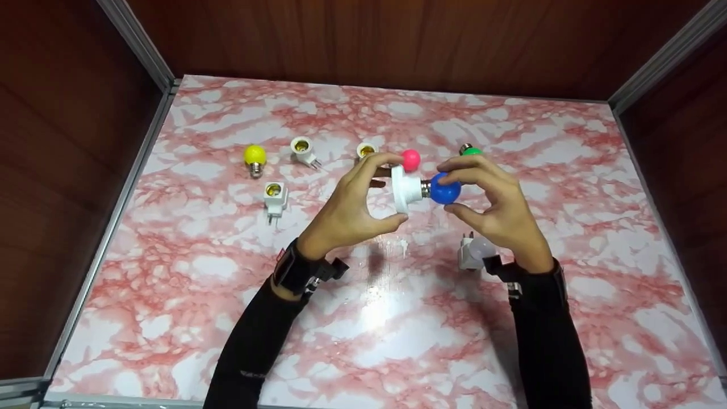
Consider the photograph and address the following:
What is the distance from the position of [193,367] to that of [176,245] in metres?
0.224

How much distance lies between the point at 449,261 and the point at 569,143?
437 millimetres

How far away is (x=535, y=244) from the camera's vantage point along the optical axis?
1.229 feet

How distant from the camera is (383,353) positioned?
0.508 metres

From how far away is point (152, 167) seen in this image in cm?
64.5

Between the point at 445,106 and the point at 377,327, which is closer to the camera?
the point at 377,327

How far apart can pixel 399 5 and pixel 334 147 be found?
322 millimetres

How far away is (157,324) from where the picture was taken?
51.5 cm

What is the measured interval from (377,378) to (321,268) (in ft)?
0.756

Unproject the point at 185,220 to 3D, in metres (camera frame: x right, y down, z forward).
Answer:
(-0.345, 0.028, 0.599)

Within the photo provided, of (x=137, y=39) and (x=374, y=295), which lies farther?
(x=137, y=39)

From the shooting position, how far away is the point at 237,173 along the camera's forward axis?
64.9 centimetres

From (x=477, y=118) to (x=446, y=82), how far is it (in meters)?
0.131

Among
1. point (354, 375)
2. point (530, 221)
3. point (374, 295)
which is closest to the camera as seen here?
point (530, 221)

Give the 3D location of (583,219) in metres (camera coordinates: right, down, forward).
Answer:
(0.474, 0.026, 0.628)

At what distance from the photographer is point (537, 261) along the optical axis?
14.96 inches

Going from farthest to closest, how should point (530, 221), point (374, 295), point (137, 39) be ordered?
1. point (137, 39)
2. point (374, 295)
3. point (530, 221)

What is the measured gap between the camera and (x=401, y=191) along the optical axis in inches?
15.58

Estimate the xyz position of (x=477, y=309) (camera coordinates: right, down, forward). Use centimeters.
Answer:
(21.8, 18.6, 54.4)

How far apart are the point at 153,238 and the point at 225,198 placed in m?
0.151

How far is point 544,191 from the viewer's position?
653 millimetres

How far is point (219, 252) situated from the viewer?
572 millimetres
